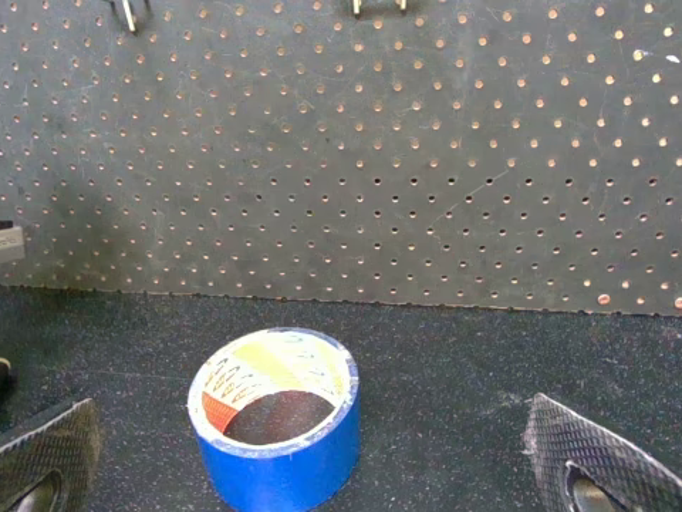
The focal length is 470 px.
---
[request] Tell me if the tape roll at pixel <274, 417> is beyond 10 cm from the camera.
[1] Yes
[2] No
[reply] [1] Yes
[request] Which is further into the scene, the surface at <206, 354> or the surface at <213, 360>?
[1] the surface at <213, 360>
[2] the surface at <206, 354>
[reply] [2] the surface at <206, 354>
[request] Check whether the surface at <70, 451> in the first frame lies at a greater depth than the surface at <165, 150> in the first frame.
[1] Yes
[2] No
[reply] [2] No
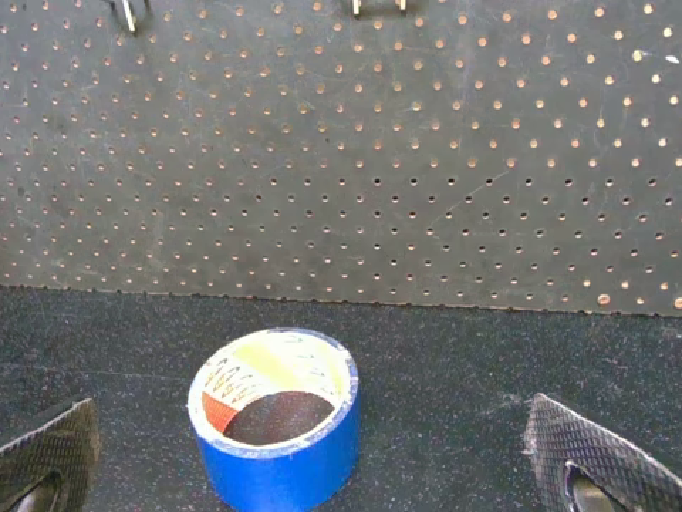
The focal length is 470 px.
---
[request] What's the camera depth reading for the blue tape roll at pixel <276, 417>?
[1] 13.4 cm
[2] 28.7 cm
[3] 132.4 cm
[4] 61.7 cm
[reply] [2] 28.7 cm
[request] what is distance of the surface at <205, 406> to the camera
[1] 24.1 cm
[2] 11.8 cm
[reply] [1] 24.1 cm
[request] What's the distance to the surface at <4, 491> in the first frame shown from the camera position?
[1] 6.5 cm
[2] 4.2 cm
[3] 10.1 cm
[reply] [1] 6.5 cm
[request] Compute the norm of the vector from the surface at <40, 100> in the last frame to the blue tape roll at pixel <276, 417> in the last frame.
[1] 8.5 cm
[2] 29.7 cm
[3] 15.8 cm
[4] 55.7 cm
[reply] [2] 29.7 cm
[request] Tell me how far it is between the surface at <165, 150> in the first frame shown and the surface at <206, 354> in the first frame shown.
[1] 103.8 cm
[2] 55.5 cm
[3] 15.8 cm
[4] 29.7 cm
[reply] [3] 15.8 cm
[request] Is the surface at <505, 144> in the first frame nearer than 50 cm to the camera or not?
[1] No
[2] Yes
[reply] [2] Yes
